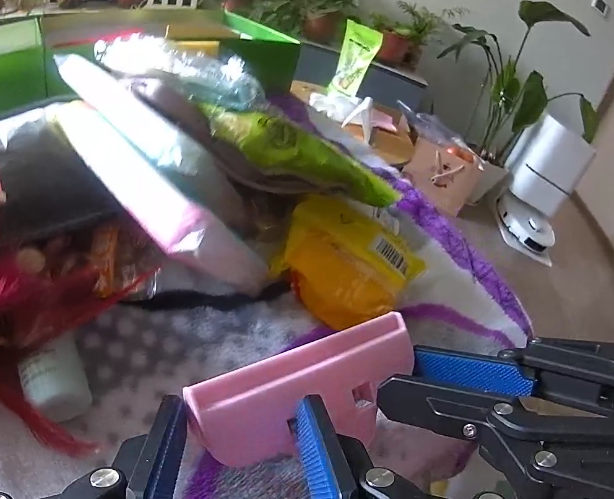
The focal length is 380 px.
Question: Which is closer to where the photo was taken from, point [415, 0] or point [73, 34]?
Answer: point [73, 34]

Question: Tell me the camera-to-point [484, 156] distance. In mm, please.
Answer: 1531

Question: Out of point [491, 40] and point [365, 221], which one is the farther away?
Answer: point [491, 40]

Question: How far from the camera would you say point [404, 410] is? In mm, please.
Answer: 126

